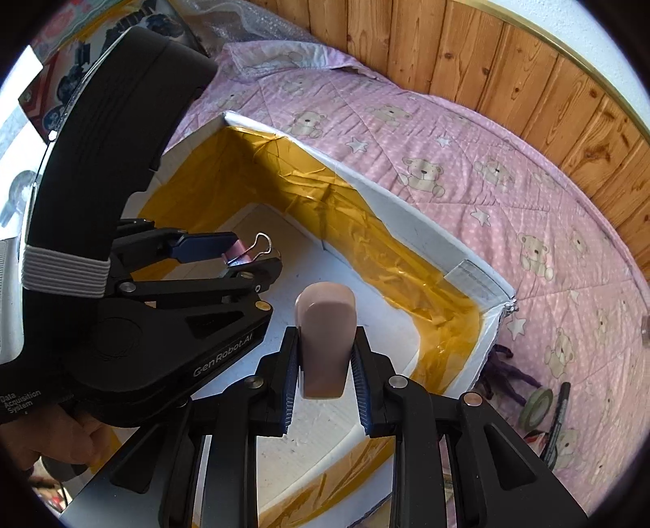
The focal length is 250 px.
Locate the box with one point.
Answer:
(406,211)

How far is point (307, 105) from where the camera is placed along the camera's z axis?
0.33 metres

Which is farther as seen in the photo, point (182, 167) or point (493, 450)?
point (182, 167)

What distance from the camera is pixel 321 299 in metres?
0.10

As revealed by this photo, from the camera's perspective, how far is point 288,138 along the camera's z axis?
13.4cm

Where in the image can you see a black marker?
(557, 427)

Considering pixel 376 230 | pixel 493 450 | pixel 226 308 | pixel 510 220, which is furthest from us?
pixel 510 220

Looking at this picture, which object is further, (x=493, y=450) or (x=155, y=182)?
(x=155, y=182)

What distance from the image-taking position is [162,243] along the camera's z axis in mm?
129

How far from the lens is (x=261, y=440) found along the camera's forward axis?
0.17 meters

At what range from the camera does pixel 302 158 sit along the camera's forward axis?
0.457 feet

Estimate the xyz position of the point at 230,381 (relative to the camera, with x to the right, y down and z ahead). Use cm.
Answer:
(-8.0, 9.8, 19.4)

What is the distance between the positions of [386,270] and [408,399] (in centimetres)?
11.5

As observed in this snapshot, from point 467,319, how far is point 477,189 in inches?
8.65

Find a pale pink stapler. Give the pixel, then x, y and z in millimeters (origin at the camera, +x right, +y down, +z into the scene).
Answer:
(325, 341), at (2, 30, 102)

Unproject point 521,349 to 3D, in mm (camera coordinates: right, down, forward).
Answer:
(203, 81, 185)

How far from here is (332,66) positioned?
37.0 centimetres

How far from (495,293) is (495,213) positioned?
213 mm

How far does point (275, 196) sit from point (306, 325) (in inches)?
5.93

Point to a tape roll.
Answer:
(536, 404)

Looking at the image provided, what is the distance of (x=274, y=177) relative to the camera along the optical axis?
19.0 cm
